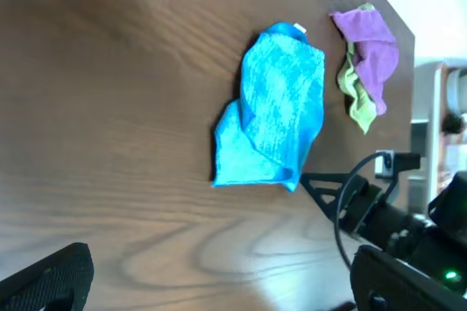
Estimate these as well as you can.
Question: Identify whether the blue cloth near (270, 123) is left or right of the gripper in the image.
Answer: Right

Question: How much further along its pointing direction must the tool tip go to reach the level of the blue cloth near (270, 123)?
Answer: Around 30.2 cm

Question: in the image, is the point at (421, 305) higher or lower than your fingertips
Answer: Lower

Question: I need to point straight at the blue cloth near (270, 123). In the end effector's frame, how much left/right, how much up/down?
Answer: Right by 7.1 cm, then down by 5.8 cm

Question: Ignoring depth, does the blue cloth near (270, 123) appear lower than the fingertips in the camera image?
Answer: No

